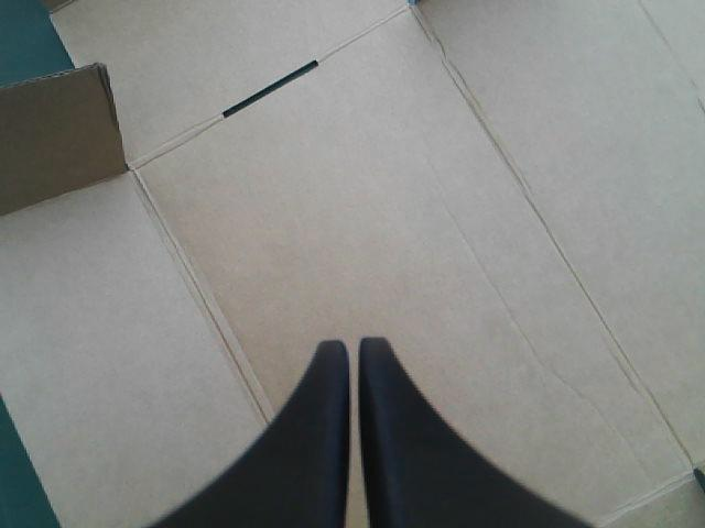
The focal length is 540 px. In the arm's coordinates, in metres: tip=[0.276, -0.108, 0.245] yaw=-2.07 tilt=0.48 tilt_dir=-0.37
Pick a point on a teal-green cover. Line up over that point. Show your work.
Teal-green cover: at (33, 52)
Going straight down, the gripper lands at: (375, 329)
Error right in the image ~ -0.195 m
Error up in the image ~ 0.168 m
Image right, in the arm's axes = (cos(yaw), sin(yaw)) = (cos(-2.07), sin(-2.07)) = (-0.479, -0.878)
Image up, in the arm's axes = (-sin(yaw), cos(yaw)) = (0.878, -0.479)
Move = error right * image right + error up * image up = -0.195 * (-0.479, -0.878) + 0.168 * (0.878, -0.479) = (0.241, 0.091) m
New position = tip + move = (0.276, -0.108) + (0.241, 0.091) = (0.517, -0.017) m
Length of the move = sqrt(0.241**2 + 0.091**2) = 0.258 m
Lined up to begin with (within 0.02 m)? 0.258 >= 0.02, so no
